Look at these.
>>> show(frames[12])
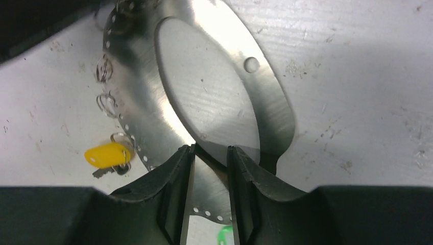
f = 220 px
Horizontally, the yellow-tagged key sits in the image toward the left.
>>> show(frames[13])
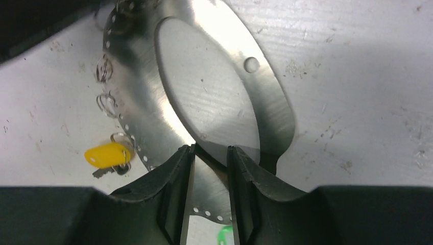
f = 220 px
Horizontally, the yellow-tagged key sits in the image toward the left.
